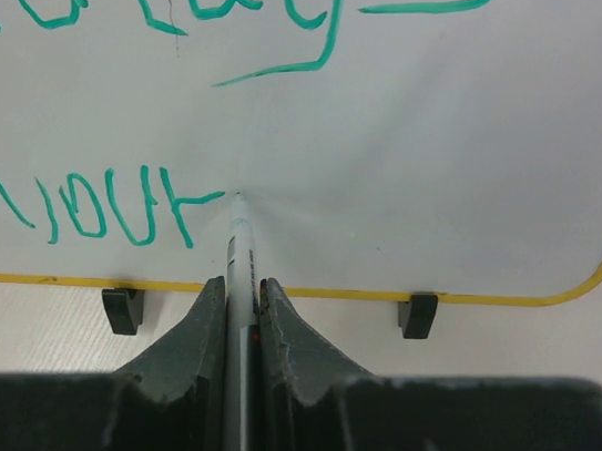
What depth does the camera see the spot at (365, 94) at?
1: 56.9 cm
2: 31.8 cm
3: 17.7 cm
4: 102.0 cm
3
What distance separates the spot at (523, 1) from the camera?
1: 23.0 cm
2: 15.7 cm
2
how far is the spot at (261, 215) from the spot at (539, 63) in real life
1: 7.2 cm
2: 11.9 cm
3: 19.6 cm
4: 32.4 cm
2
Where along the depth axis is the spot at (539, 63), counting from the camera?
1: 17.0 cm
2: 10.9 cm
1
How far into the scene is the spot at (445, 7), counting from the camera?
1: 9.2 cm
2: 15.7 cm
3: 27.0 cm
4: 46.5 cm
2
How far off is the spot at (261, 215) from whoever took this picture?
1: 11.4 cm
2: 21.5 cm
2
